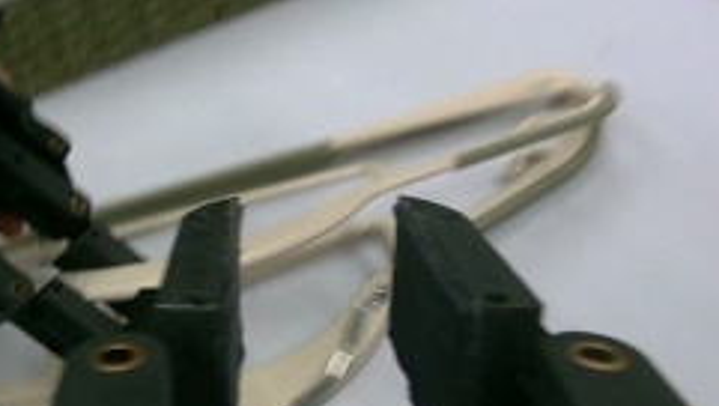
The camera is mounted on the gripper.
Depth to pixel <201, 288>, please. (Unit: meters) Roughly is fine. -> In this image, the depth of pixel <201, 288> is roughly 0.08 m.
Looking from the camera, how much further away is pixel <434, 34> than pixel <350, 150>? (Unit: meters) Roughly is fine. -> Measured from the camera, pixel <434, 34> sits behind pixel <350, 150> by 0.08 m.
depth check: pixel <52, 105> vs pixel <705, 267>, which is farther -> Between pixel <52, 105> and pixel <705, 267>, the greater distance from the camera belongs to pixel <52, 105>.
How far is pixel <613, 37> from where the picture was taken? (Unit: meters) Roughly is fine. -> The camera sees pixel <613, 37> at a depth of 0.40 m.
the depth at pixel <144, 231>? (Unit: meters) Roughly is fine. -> Looking through the camera, pixel <144, 231> is about 0.29 m away.
